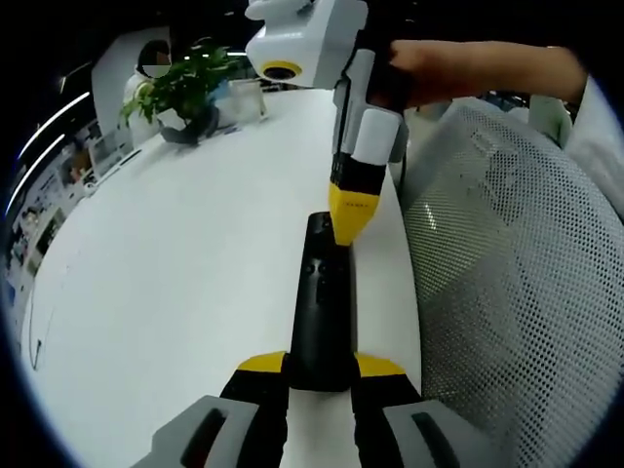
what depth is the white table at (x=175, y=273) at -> Its depth is about 16.6 centimetres.
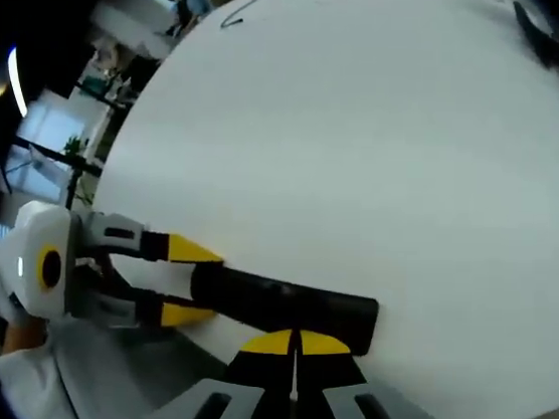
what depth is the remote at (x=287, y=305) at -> Its depth is about 12.9 centimetres.
